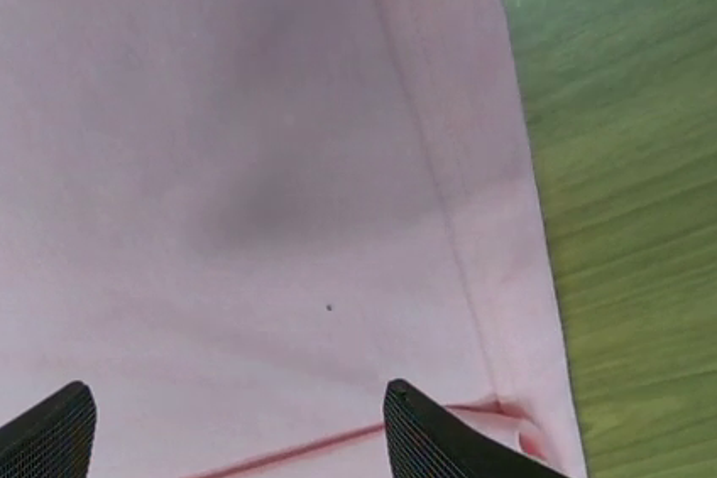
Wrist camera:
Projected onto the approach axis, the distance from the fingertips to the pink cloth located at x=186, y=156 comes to 5.7 centimetres.
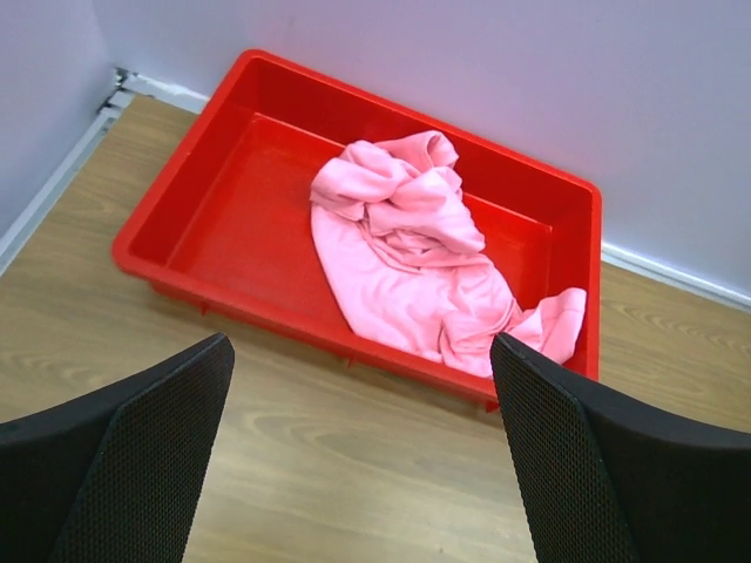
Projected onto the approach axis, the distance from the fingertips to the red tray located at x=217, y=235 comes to 26.4 centimetres.
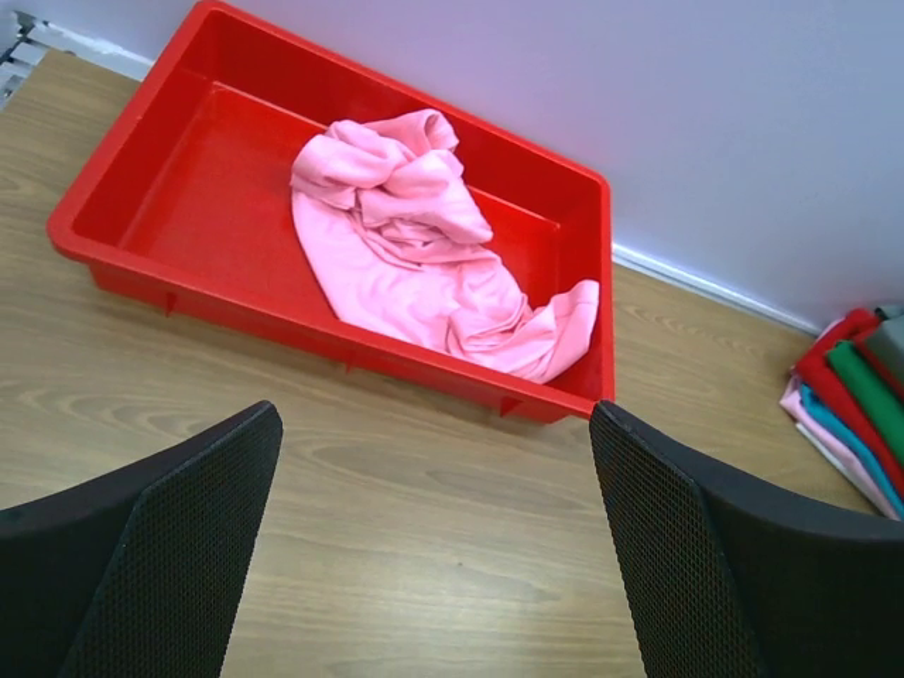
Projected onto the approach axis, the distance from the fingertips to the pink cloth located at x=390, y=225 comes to 33.5 centimetres.
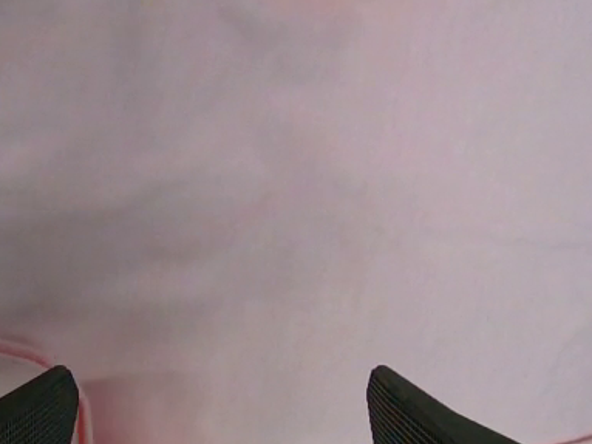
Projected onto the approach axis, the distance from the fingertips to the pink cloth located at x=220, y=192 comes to 6.3 centimetres.
